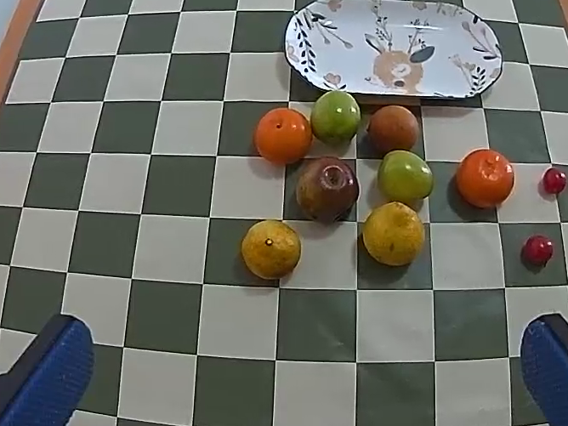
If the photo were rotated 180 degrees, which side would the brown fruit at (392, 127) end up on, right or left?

left

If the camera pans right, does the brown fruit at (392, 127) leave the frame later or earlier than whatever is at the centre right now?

later

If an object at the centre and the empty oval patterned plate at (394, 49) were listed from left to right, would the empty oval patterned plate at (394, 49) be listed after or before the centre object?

after

